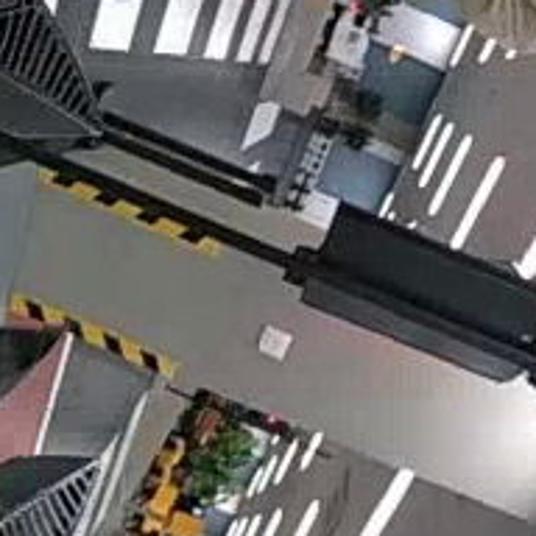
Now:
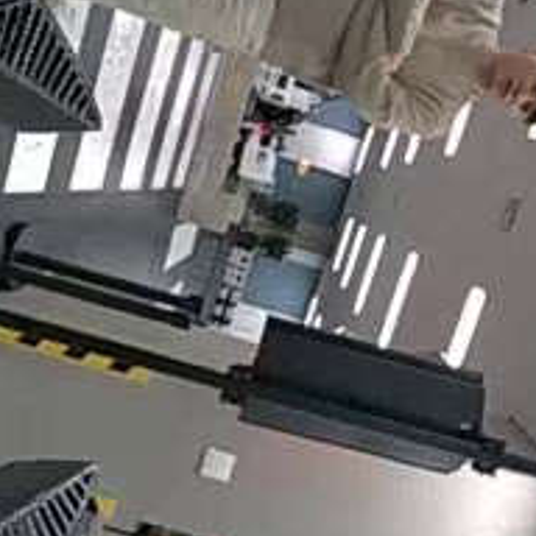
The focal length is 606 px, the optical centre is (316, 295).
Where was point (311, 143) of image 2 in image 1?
[407, 29]
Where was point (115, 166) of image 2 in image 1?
[201, 33]
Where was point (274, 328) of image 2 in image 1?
[345, 213]
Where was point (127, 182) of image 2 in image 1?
[211, 52]
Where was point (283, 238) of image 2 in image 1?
[365, 128]
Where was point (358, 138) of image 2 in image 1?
[459, 28]
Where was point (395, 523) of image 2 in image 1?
[439, 422]
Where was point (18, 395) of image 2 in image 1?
[93, 252]
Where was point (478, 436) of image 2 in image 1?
out of view
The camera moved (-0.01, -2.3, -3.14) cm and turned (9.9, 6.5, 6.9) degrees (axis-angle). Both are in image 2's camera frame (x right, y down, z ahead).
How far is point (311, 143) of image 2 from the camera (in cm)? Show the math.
In image 1: (407, 29)
Lens distortion: small
Without the rotation = (407, 29) rotated by (-9.9, -6.5, -6.9) degrees = (310, 143)
Disparity in x = 310 - 311 = -1 px, too small to triangulate
Estimated depth ≈ 920.7 cm
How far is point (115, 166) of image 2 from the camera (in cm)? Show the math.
In image 1: (201, 33)
Lens distortion: small
Without the rotation = (201, 33) rotated by (-9.9, -6.5, -6.9) degrees = (112, 163)
Disparity in x = 112 - 115 = -3 px, too small to triangulate
Estimated depth ≈ 360.0 cm
